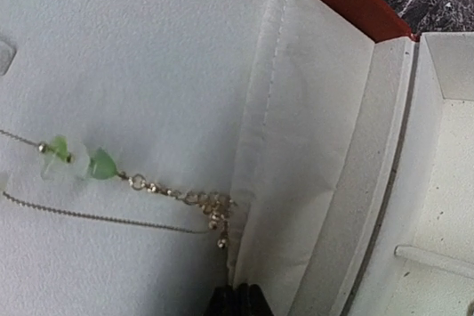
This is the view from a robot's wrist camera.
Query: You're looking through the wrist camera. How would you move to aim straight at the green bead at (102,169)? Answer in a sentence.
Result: Go 3.2 centimeters to the left and 5.3 centimeters up.
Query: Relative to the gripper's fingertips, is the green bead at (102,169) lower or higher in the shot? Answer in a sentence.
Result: The green bead at (102,169) is higher in the shot.
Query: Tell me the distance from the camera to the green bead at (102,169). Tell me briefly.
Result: Somewhere near 6.6 centimeters.
